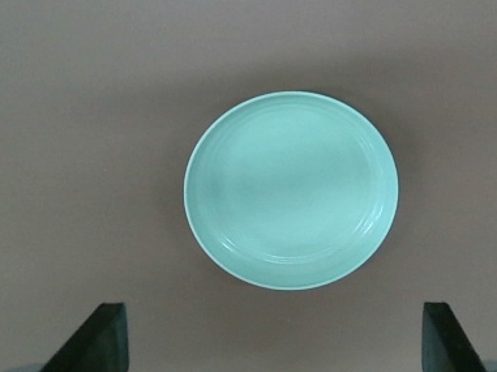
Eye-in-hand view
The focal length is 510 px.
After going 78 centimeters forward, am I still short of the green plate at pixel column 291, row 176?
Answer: no
